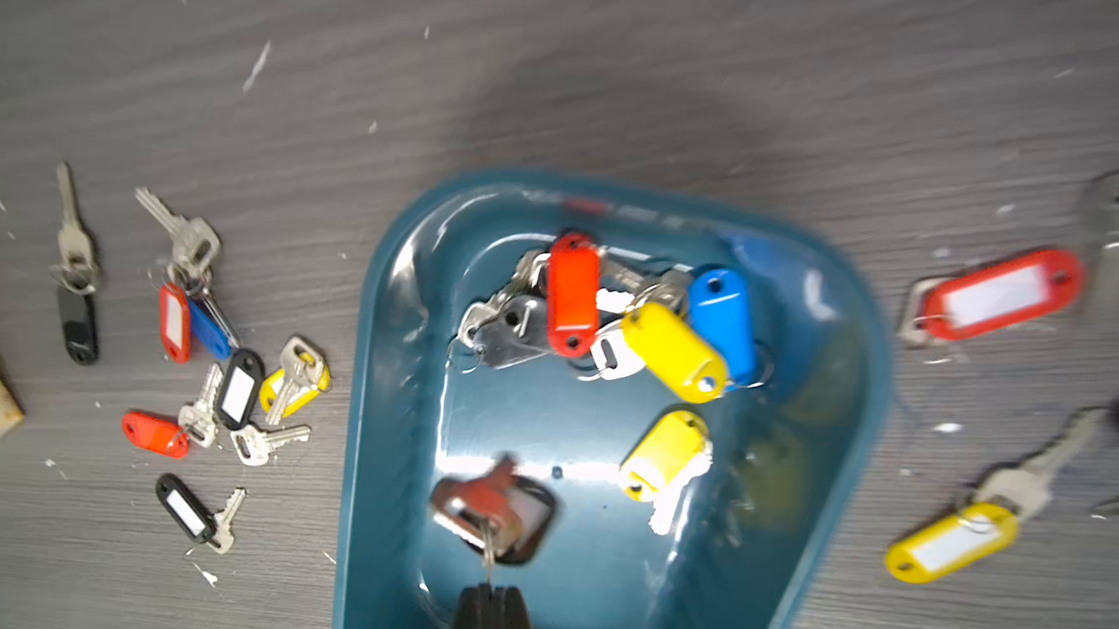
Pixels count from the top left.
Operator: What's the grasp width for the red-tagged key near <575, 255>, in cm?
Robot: around 1.9 centimeters
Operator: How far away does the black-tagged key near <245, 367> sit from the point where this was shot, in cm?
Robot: around 24.4 centimeters
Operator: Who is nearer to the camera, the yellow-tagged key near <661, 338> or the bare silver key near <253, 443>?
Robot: the yellow-tagged key
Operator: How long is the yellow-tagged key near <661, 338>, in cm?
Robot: around 4.9 centimeters
